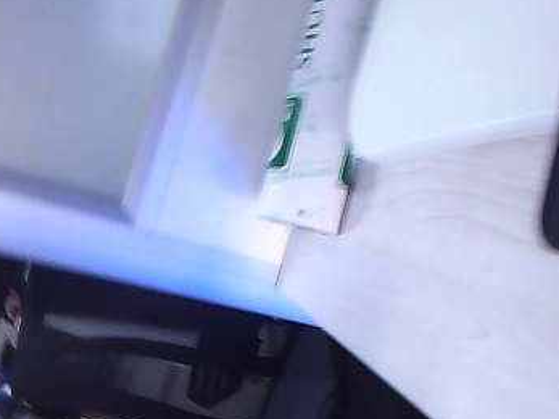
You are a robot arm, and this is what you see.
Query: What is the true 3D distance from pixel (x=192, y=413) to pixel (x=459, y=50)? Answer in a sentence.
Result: As the crow flies, pixel (x=192, y=413) to pixel (x=459, y=50) is 52.4 in.
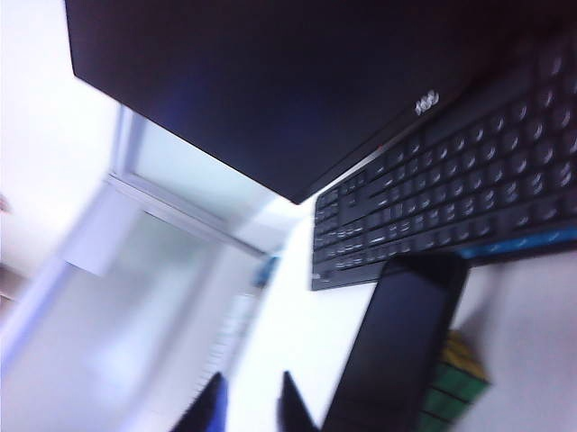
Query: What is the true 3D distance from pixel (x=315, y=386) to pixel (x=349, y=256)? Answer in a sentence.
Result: As the crow flies, pixel (x=315, y=386) to pixel (x=349, y=256) is 5.9 in.
